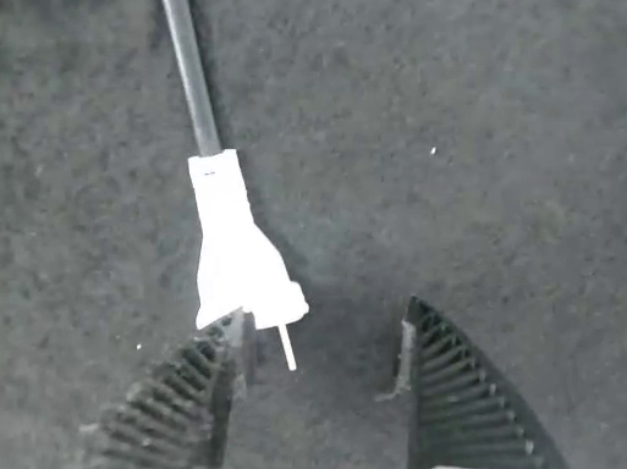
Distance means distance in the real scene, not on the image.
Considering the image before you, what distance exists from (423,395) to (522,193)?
0.162 feet

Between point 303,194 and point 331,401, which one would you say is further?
point 331,401

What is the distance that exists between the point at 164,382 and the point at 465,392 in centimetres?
5.4

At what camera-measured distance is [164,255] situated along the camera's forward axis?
0.395ft

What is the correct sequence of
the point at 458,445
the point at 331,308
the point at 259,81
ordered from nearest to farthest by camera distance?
the point at 458,445, the point at 259,81, the point at 331,308

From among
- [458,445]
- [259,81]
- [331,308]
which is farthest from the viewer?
[331,308]

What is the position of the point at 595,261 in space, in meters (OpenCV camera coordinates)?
(0.063, 0.006, 0.126)

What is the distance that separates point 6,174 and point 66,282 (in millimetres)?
26

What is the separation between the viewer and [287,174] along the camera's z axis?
11.5 cm

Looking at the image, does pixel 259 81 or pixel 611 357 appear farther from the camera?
pixel 611 357

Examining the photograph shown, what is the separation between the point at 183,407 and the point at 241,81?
0.200ft

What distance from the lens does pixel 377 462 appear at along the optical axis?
14.7 centimetres

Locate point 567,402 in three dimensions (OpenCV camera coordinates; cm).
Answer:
(6.5, 4.3, 14.2)

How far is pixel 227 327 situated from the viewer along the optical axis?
0.117 meters

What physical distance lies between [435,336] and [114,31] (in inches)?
3.35

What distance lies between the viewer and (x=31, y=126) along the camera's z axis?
109 mm

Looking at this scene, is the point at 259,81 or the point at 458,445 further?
the point at 259,81

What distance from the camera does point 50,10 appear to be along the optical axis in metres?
0.101

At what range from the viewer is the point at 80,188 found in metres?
0.114

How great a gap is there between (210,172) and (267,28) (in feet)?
0.098

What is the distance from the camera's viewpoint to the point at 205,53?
4.14 inches

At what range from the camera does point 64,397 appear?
0.440ft

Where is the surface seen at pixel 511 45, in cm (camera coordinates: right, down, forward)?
(3.7, -3.6, 10.7)
